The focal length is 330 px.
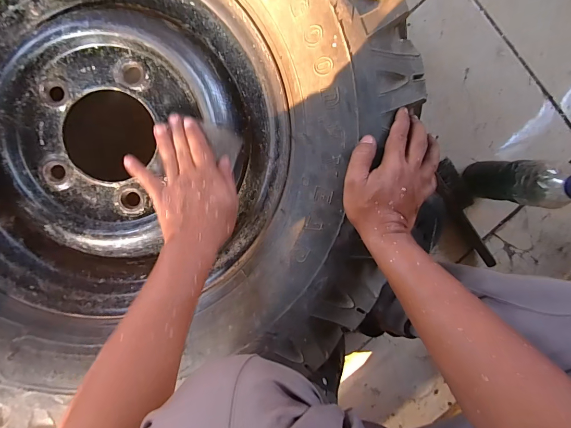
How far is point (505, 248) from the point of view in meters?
0.597

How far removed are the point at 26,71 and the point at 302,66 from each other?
1.092 feet

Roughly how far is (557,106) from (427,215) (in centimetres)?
32.1

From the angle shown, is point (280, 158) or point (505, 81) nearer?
point (280, 158)

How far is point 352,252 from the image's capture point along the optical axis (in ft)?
1.297

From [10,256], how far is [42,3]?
0.321m

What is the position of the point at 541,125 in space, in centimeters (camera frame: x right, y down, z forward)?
(46.5, -16.1, 55.1)

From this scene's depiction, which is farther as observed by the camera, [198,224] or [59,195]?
[59,195]

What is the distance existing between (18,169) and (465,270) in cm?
57.9

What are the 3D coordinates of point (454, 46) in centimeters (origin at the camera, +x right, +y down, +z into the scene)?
(29.9, -29.6, 54.2)

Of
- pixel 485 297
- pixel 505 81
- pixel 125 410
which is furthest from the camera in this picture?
pixel 505 81

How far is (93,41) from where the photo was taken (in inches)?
15.93

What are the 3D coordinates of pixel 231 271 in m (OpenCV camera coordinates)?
(-0.066, 0.071, 0.424)

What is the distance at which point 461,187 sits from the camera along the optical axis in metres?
0.546

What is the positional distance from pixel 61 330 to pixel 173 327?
0.190 metres

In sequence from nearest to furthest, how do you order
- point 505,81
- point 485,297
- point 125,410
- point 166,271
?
point 125,410 → point 166,271 → point 485,297 → point 505,81

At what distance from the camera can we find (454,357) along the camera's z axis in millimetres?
272

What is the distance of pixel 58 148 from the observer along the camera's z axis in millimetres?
430

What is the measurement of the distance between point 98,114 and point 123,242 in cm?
26.8

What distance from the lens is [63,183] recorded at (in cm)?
44.0

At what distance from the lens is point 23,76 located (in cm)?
41.7

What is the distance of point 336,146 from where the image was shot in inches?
14.67

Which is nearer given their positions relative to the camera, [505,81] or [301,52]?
[301,52]
